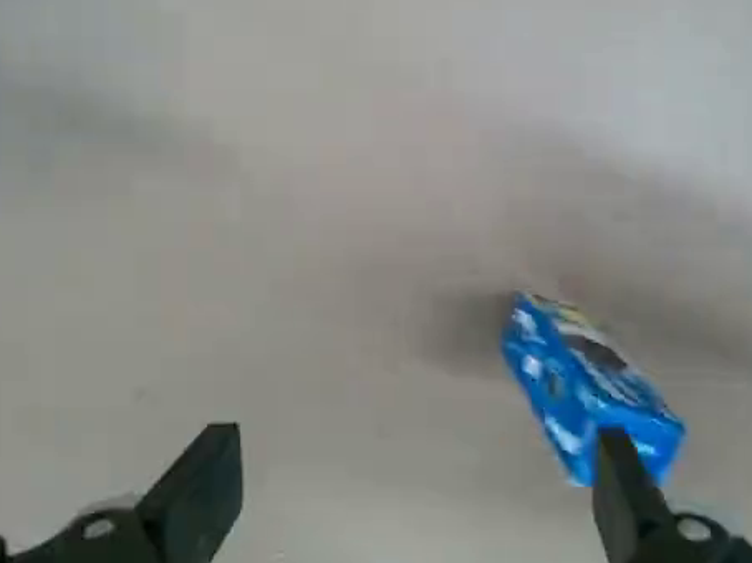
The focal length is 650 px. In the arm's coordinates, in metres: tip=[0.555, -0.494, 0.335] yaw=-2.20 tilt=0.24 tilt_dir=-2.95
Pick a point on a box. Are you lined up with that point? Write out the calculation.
Box: at (582, 386)
Where the gripper would land: (370, 171)
Offset right in the picture ≈ 0.115 m
Offset up in the picture ≈ -0.105 m
Picture right, in the arm's axes = (cos(yaw), sin(yaw)) = (cos(-2.20), sin(-2.20)) = (-0.589, -0.808)
Picture up, in the arm's axes = (-sin(yaw), cos(yaw)) = (0.808, -0.589)
Move = offset right × picture right + offset up × picture up = 0.115 × (-0.589, -0.808) + (-0.105) × (0.808, -0.589) = (-0.153, -0.031) m
Goal = tip + move = (0.555, -0.494) + (-0.153, -0.031) = (0.402, -0.525) m
Distance to move = √((-0.153)² + (-0.031)²) = 0.156 m
Lined up (within 0.02 m)? 0.156 ≥ 0.02, so no
